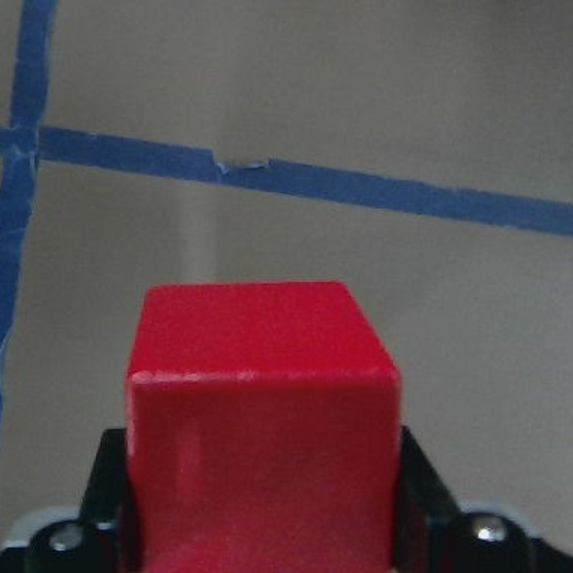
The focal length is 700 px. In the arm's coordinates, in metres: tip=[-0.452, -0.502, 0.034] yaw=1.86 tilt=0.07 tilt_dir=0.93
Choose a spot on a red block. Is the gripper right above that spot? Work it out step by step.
Red block: at (263, 384)
Spot straight below the gripper: (253, 465)
Error right in the image: about -0.001 m
Error up in the image: about 0.033 m
Image right, in the arm's axes = (cos(yaw), sin(yaw)) = (cos(1.86), sin(1.86)) = (-0.285, 0.958)
Image up, in the arm's axes = (-sin(yaw), cos(yaw)) = (-0.958, -0.285)
Move = error right * image right + error up * image up = -0.001 * (-0.285, 0.958) + 0.033 * (-0.958, -0.285) = (-0.031, -0.010) m
New position = tip + move = (-0.452, -0.502) + (-0.031, -0.010) = (-0.483, -0.512) m
Length of the move = sqrt((-0.031)^2 + (-0.010)^2) = 0.033 m
Lined up (within 0.02 m)? 0.033 >= 0.02, so no
